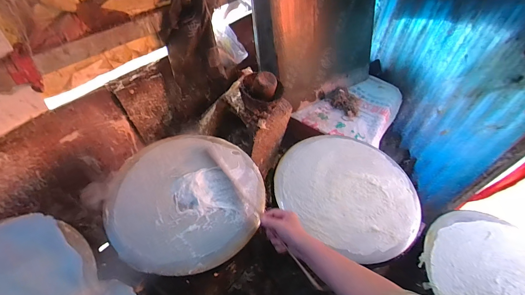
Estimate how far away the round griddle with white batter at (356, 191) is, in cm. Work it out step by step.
Opposite edges: (283, 155), (416, 238)
Real size ≈ 42.2 cm
Apparent size = √((416 − 283)² + (238 − 155)²) = 157 px
Focal length ≈ 280 px
Depth = focal length × real size / apparent size = 280 × 42.2 / 157 = 75.3 cm
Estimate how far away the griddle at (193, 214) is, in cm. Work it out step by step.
Opposite edges: (104, 204), (265, 203)
Real size ≈ 39.8 cm
Apparent size = √((265 − 104)² + (204 − 203)²) = 161 px
Depth = focal length × real size / apparent size = 280 × 39.8 / 161 = 69.2 cm
